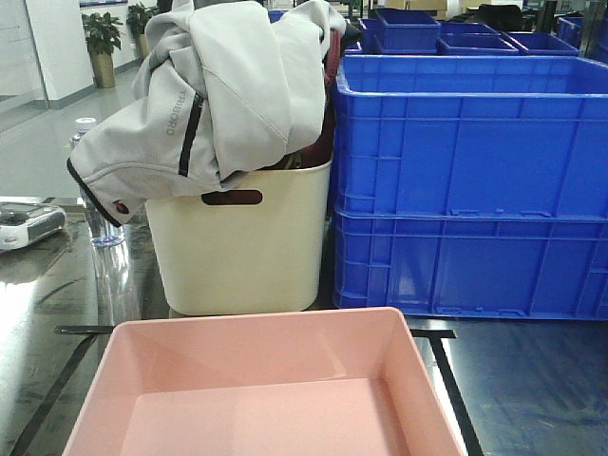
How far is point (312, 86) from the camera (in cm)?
52.5
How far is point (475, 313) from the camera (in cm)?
68.3
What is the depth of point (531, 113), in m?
0.556
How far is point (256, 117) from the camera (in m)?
0.475
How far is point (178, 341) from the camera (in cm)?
53.4
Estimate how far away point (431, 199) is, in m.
0.608
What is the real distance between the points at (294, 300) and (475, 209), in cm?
27.7
